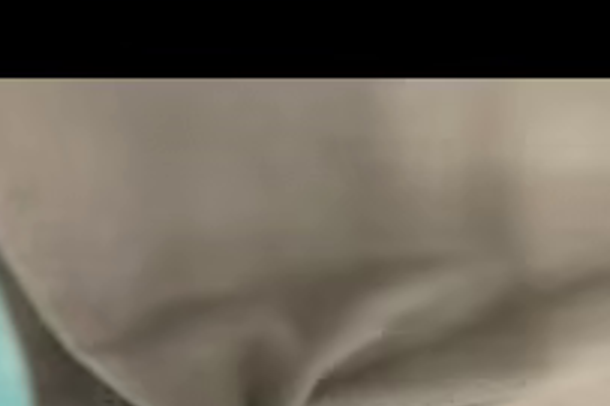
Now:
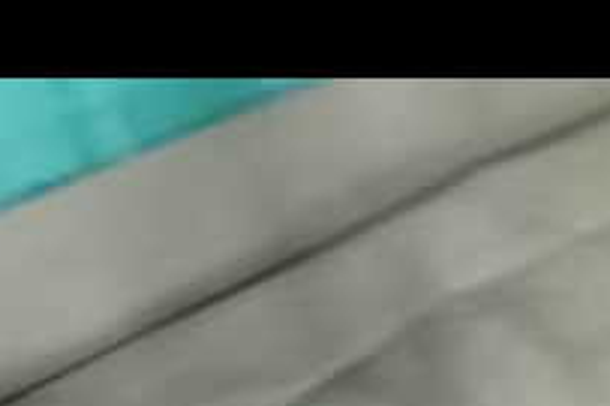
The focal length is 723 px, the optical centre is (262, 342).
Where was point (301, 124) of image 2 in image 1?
out of view
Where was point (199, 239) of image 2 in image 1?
out of view
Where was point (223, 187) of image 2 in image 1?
out of view
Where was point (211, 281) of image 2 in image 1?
out of view
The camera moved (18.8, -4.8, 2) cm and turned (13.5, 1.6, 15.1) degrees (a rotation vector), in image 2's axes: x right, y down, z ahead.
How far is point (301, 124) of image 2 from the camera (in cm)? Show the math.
Match in image 1: out of view, so can't triangulate
Estimated depth ≈ 21.3 cm
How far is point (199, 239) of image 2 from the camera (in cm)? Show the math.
Match in image 1: out of view, so can't triangulate
Estimated depth ≈ 20.9 cm
